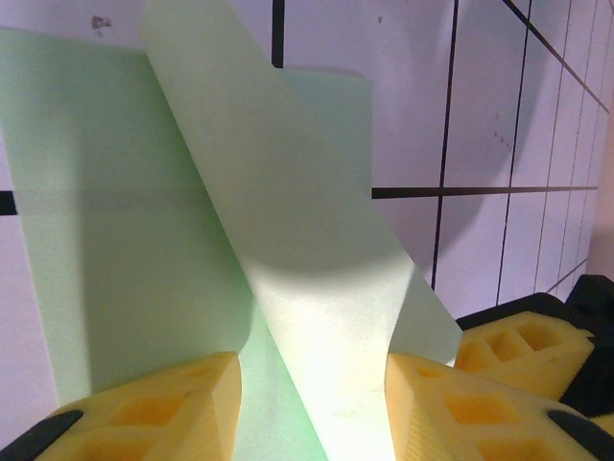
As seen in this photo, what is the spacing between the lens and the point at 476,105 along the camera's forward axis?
187mm

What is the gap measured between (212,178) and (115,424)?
0.048 meters

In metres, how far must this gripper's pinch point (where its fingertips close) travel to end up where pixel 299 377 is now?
0.009

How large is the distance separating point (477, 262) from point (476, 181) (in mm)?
48

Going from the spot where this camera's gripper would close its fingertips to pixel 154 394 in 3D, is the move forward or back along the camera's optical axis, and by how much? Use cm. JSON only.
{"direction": "back", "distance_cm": 2.2}

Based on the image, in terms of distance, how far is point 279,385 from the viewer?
0.368 ft

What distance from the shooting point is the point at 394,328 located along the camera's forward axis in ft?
0.322

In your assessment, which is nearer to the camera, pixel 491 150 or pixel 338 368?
pixel 338 368

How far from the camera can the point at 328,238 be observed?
0.088 meters

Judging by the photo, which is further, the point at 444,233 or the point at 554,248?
the point at 554,248

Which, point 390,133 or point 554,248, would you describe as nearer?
point 390,133

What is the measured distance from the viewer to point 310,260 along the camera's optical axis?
0.087m

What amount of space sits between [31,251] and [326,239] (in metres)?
0.057

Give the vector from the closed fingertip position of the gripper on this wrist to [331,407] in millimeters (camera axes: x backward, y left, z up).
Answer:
(-8, -6, -13)

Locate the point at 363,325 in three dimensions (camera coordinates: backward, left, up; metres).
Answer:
(-0.095, -0.014, -0.023)

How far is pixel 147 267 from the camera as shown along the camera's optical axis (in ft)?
0.258

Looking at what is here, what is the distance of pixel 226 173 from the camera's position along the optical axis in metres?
0.079

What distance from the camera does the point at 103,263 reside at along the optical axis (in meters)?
0.072

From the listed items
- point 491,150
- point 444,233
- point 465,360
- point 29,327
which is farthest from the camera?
point 491,150

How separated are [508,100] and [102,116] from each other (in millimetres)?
225

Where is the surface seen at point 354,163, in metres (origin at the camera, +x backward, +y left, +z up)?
(-0.124, -0.016, 0.023)

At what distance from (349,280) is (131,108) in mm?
59

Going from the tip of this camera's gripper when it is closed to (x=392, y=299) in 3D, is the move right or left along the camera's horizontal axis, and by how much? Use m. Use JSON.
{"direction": "right", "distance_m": 0.021}

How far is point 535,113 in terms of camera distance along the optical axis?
0.264m

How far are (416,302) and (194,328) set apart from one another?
5.6 cm

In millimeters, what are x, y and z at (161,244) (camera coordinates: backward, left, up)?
(-80, 30, -2)

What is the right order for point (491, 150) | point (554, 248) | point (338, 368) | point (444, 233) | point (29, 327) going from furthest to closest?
point (554, 248) > point (491, 150) > point (444, 233) > point (338, 368) > point (29, 327)
